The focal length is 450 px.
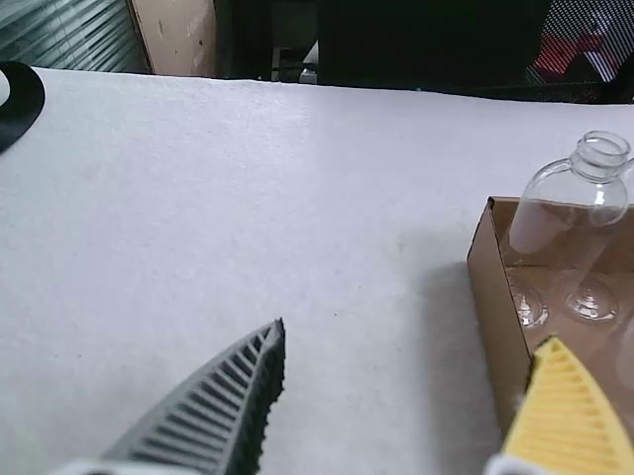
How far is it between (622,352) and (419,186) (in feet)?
0.638

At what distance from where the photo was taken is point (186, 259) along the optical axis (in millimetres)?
334

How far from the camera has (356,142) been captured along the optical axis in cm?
44.1

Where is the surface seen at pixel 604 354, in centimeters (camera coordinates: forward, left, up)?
(28.1, -18.0, -7.3)

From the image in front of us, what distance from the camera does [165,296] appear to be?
0.311 m

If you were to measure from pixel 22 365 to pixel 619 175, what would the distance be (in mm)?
335

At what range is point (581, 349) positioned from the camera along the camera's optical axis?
283 mm

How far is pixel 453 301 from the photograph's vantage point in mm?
308

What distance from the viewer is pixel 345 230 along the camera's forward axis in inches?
14.07

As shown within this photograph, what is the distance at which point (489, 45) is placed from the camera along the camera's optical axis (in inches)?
24.63

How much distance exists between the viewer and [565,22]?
645 mm

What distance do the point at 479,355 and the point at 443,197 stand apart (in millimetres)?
154

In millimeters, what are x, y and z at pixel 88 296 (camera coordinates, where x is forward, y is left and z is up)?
(309, 158, -40)

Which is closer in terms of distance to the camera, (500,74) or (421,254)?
(421,254)

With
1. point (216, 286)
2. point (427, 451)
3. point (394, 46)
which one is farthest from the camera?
point (394, 46)

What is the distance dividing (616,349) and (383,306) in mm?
147

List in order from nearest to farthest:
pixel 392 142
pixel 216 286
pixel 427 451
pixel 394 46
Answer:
pixel 427 451 < pixel 216 286 < pixel 392 142 < pixel 394 46

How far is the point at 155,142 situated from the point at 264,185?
0.126 meters

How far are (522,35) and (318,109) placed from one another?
1.116 ft

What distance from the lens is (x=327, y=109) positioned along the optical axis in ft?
1.583

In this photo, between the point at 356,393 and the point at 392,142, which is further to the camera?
the point at 392,142

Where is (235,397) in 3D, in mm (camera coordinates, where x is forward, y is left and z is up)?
(89, 16, -32)

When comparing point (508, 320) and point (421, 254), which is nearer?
point (508, 320)
